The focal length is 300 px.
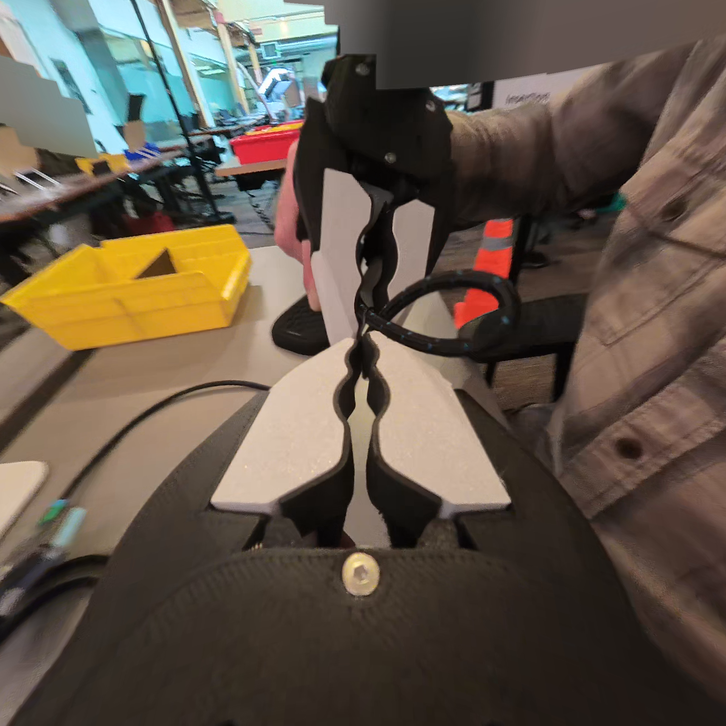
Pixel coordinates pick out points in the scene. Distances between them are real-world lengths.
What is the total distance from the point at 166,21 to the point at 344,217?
25.126ft

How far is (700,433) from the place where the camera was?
167 millimetres

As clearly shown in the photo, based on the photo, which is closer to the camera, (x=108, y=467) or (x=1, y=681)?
(x=1, y=681)

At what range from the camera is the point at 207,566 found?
50 millimetres

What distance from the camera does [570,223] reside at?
252.6 cm

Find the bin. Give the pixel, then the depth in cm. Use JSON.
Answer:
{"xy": [129, 290], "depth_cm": 43.2}

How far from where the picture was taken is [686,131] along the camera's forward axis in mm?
202

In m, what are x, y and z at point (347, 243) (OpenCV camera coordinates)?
(-0.008, -0.059, 0.151)

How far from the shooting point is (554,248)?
86.63 inches

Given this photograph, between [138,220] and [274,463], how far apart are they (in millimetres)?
3789

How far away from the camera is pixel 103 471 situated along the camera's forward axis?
0.323 m

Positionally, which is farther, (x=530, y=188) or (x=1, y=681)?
(x=530, y=188)

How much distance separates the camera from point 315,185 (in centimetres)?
14.6

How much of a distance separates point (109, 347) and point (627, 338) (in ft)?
2.189

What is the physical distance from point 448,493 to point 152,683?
2.11 inches

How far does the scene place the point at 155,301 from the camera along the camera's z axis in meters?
0.449

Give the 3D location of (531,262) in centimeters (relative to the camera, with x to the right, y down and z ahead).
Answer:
(111.5, -66.8, 202.0)

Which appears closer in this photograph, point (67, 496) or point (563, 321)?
point (67, 496)
